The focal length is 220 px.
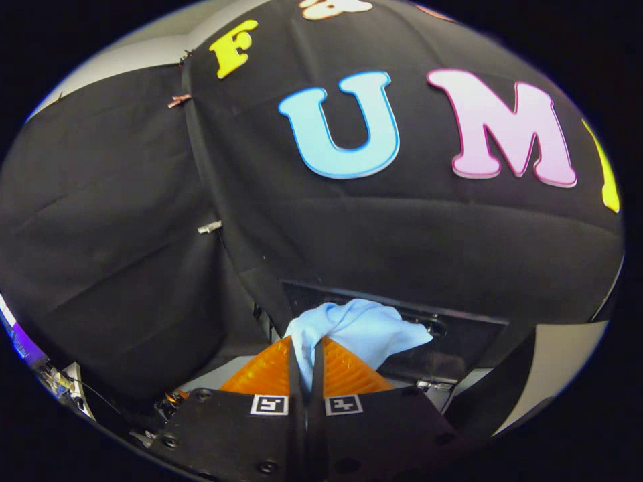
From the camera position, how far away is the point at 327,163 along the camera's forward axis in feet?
1.909

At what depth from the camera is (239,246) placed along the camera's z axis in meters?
0.960

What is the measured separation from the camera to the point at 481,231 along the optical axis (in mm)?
436

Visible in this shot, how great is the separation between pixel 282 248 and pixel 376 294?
0.413 metres

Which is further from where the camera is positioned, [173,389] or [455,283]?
[173,389]

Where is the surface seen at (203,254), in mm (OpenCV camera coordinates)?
(-533, 63, 890)

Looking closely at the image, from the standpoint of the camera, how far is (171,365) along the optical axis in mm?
858

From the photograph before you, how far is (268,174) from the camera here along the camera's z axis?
70.7 cm

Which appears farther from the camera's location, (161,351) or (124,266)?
(161,351)

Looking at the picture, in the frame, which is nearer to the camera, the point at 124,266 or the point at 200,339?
the point at 124,266

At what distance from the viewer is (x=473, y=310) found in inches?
20.70

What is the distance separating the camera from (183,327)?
2.875 feet

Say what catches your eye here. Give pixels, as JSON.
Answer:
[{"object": "washing machine", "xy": [464, 335]}, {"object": "light blue cloth", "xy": [360, 329]}]

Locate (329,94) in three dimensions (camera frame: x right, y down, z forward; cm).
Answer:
(2.9, -44.4, 45.5)

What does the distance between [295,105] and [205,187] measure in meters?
0.573

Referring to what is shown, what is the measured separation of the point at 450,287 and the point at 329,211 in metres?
0.448

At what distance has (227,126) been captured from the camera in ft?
2.211

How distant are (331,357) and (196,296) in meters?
1.025
